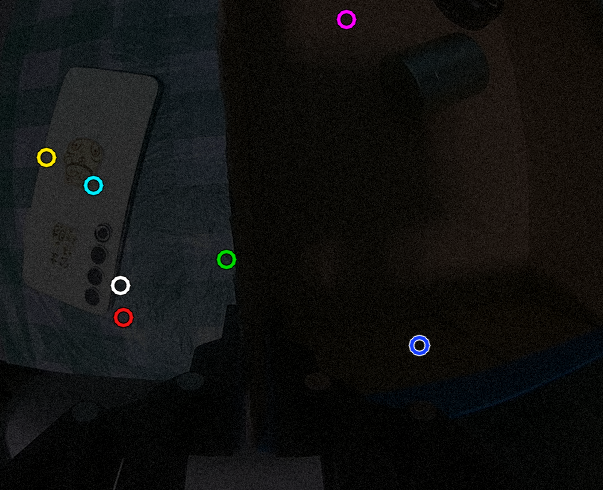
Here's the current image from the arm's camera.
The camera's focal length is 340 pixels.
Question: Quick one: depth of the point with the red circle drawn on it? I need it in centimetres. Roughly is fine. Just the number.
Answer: 20

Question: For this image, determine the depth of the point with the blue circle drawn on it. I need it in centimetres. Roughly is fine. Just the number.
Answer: 18

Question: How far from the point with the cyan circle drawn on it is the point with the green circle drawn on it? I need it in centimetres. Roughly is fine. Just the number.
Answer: 10

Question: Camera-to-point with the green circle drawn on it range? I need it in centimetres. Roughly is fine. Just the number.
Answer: 20

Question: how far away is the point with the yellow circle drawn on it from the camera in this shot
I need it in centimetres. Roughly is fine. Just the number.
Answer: 17

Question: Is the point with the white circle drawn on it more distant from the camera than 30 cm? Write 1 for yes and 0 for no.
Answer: 0

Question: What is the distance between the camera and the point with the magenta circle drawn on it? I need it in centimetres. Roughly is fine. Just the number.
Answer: 19

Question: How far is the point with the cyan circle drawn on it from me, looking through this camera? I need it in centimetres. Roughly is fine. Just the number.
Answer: 18

